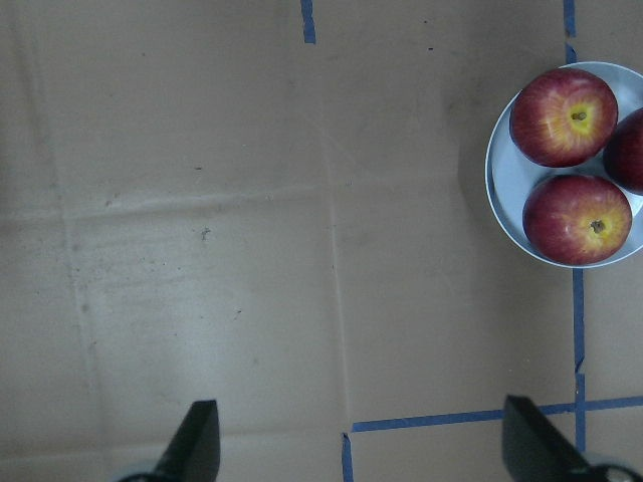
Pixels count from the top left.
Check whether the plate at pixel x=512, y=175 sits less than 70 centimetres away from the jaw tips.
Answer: yes
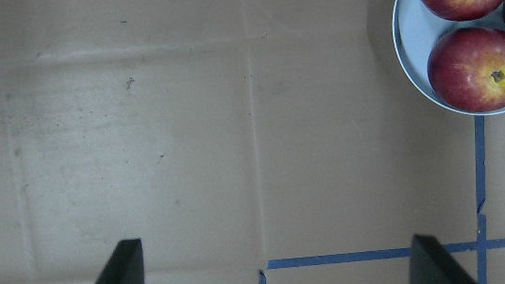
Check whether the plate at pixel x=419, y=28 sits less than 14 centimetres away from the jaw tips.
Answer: no
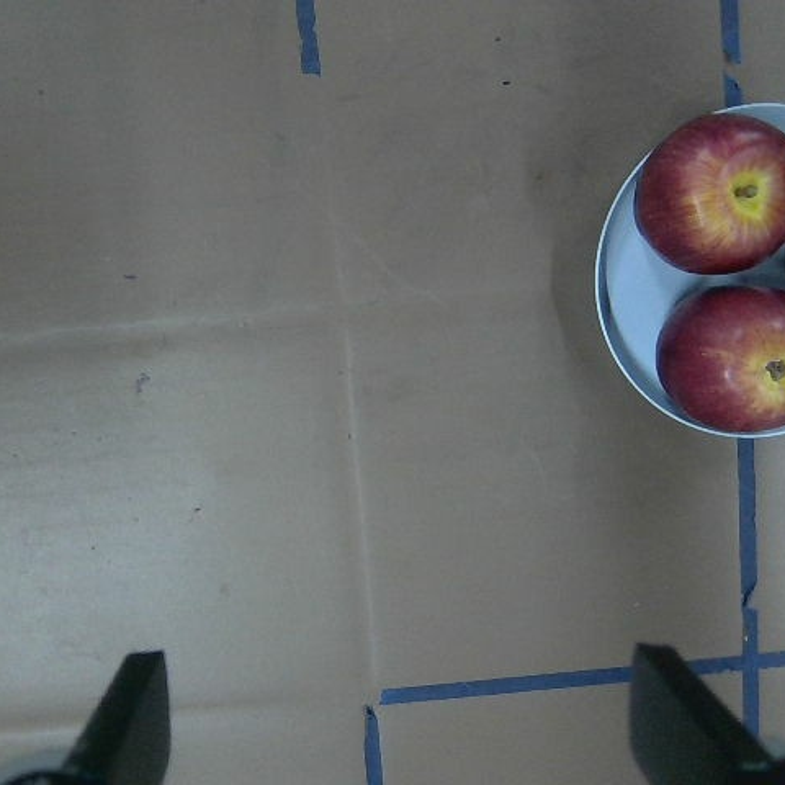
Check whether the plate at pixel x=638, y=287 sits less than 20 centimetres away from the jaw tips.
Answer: no
